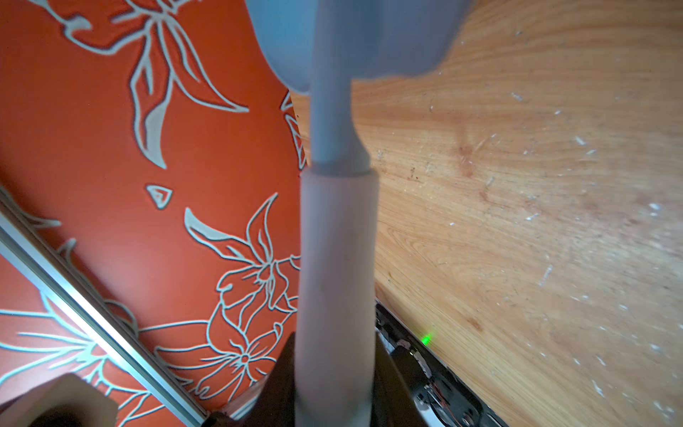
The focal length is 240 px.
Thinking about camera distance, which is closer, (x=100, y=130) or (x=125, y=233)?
(x=100, y=130)

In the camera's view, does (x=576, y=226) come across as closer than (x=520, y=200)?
Yes

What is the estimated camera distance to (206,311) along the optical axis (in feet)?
1.68

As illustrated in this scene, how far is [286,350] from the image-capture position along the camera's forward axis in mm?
81

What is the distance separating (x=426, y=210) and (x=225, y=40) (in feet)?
1.31

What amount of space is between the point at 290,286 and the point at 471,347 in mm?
436

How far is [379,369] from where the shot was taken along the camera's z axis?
74mm

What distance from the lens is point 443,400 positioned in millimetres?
354

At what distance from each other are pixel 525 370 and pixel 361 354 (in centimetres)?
24.7

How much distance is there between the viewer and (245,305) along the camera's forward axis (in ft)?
1.83

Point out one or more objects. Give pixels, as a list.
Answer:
- handle (336,278)

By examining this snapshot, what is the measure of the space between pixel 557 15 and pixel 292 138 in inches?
16.91

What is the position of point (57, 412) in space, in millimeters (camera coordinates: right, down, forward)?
(-103, 71, 89)

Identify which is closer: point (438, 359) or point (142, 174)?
point (438, 359)

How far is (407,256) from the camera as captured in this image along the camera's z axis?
0.31 meters

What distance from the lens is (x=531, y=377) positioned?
0.709ft

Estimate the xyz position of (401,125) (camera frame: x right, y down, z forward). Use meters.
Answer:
(0.065, -0.075, 0.230)

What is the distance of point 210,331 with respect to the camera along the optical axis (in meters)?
0.53
